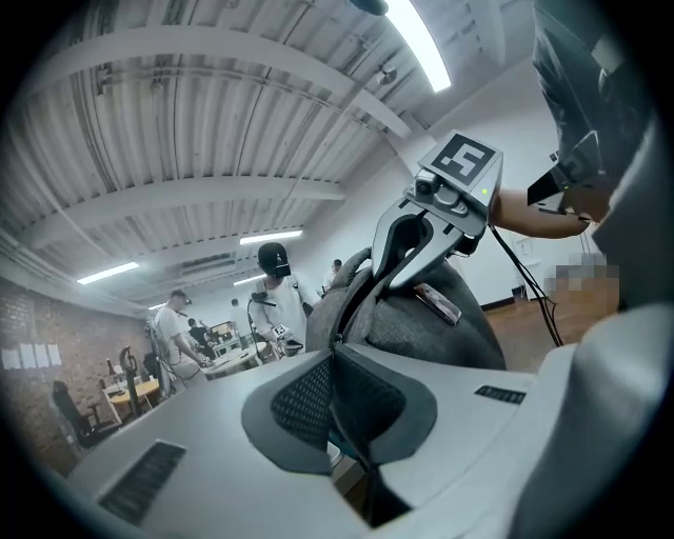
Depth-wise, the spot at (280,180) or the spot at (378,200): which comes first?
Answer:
I'd say the spot at (280,180).
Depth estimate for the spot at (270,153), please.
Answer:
It's roughly 1.70 metres from the lens.
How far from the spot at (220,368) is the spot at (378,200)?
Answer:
The distance is about 3.40 metres.
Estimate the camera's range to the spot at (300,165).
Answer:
Roughly 2.15 metres.
